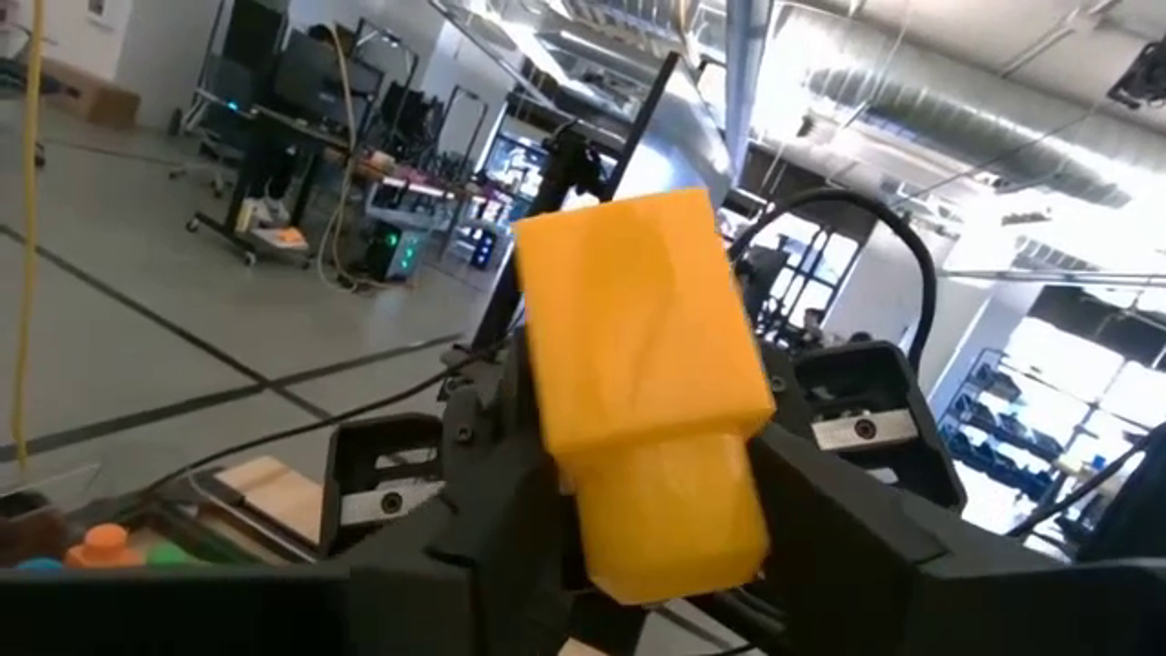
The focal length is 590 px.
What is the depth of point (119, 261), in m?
3.167
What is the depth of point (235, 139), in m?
4.489
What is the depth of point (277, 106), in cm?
407.0
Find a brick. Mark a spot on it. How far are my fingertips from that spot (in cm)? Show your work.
Where the fingertips would meet: at (642, 437), depth: about 11.0 cm
Brick: at (649, 394), depth: about 8.6 cm
Ahead = object depth - fingertip depth = 8.6 - 11.0 = -2.4 cm
Right of the fingertips: about -0.1 cm
Down from the fingertips: about -1.0 cm
Distance = sqrt(ahead^2 + right^2 + down^2) = sqrt((-2.4)^2 + (-0.1)^2 + (-1.0)^2) = 2.6 cm
